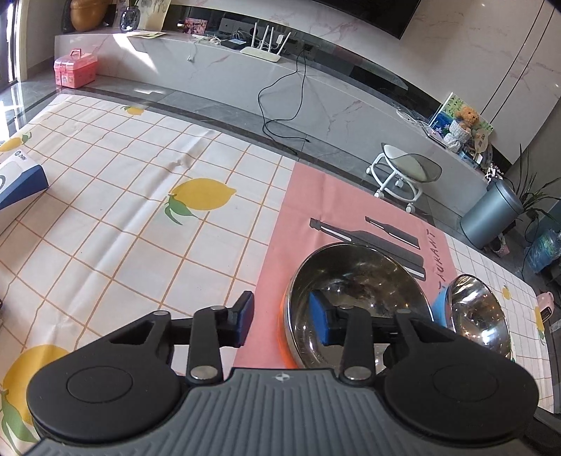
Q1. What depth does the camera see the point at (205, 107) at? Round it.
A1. 116 centimetres, roughly.

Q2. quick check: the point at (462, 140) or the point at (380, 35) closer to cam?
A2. That's the point at (380, 35).

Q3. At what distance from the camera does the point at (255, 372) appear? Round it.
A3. I'd say 6 centimetres.

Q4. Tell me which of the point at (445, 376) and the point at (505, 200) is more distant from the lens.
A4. Probably the point at (505, 200).

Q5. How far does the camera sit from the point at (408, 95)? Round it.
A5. I'd say 123 centimetres.

